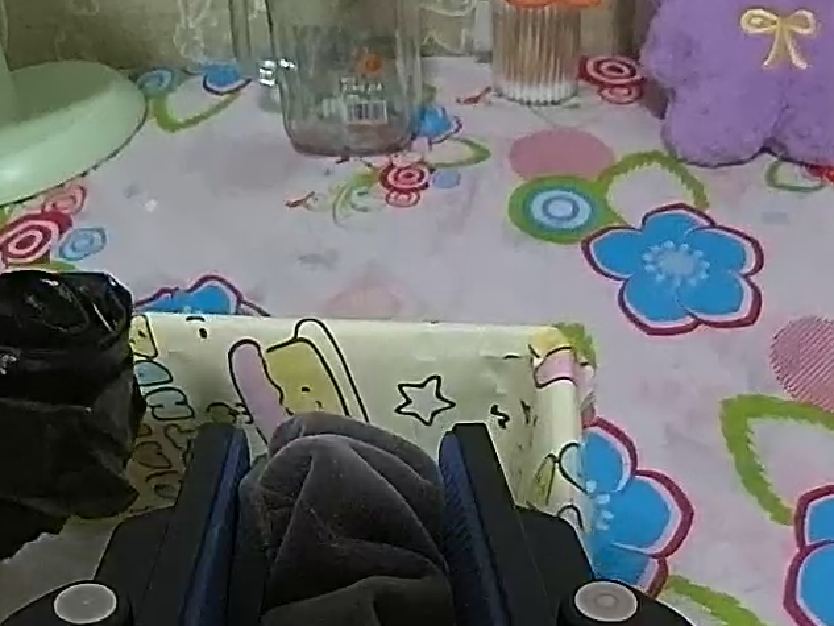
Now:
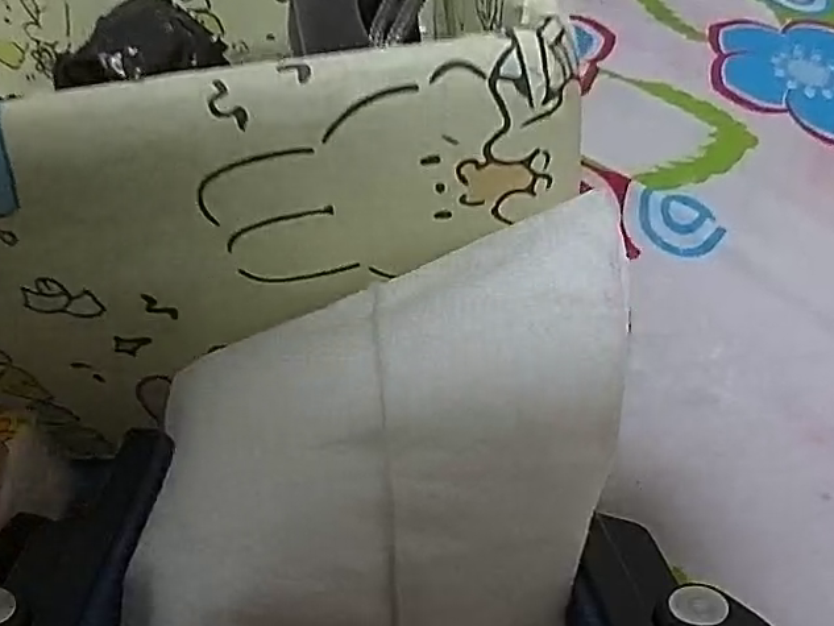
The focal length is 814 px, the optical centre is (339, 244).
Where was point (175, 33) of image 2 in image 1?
hidden
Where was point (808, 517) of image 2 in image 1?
out of view
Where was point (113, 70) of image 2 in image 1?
hidden
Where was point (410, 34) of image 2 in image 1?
out of view
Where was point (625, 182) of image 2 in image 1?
out of view
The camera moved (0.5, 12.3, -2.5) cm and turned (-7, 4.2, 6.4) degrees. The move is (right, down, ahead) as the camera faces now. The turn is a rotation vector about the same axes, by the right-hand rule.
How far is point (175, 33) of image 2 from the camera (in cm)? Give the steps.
In image 1: hidden, so can't triangulate
Depth by eye ≈ 21.9 cm
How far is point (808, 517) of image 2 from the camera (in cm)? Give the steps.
In image 1: out of view, so can't triangulate
Depth by eye ≈ 14.4 cm
